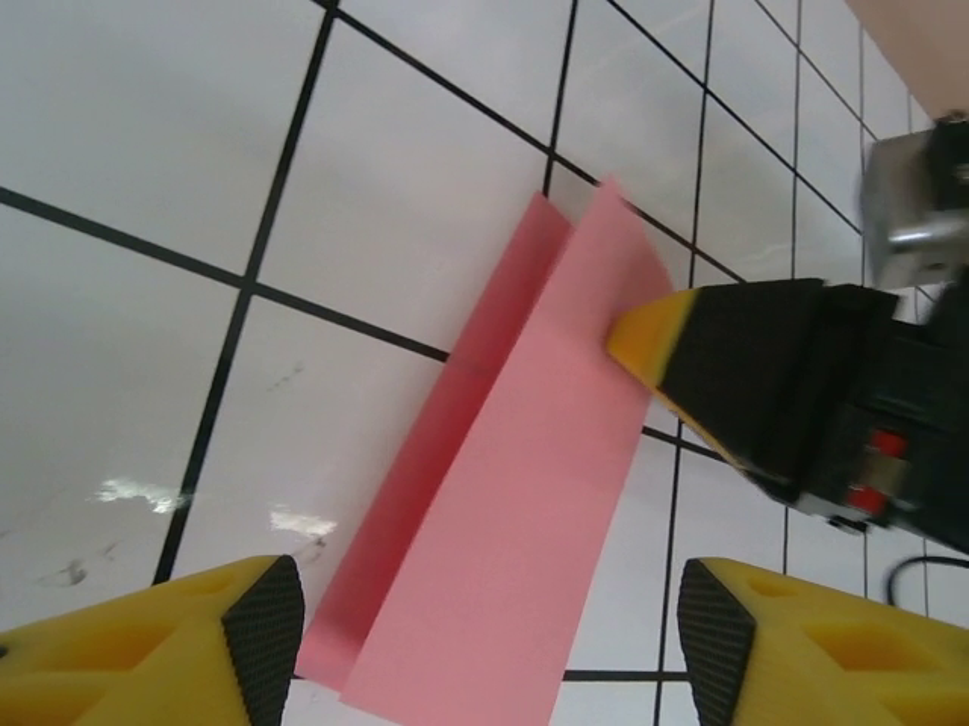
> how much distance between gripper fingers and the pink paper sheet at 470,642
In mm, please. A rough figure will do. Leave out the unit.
106
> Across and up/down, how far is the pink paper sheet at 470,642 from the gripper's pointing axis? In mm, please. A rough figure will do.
left by 5, down by 88
